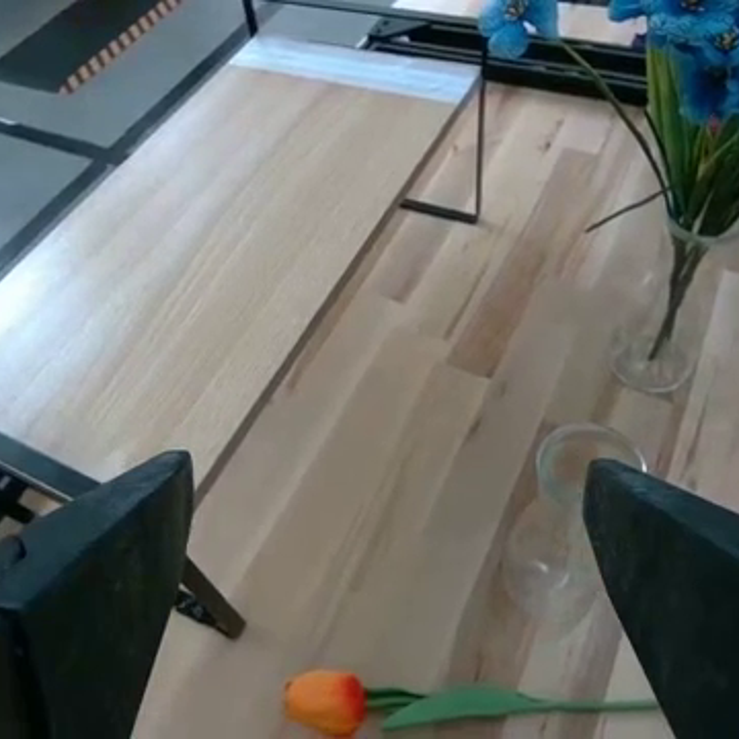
30 cm forward along the gripper axis — would that still leave it short of the green leaf at (x=473, y=701)? Answer in JSON. Answer: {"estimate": false}
What's the remaining forward stroke to the vase at (x=551, y=573)? Give it in centimetres. Answer in JSON. Answer: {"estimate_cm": 24.7}
What's the left-right and up-down distance between where the gripper is pointing and the vase at (x=551, y=573)? Give it in centimetres. Answer in JSON. Positive means left and up. Answer: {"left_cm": -12.0, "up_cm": -20.0}
Need the left-right offset of the green leaf at (x=473, y=701) wrt the fingertips. Give it in centimetres. Answer in JSON. Use signs: + is left. Answer: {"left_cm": -6.3}
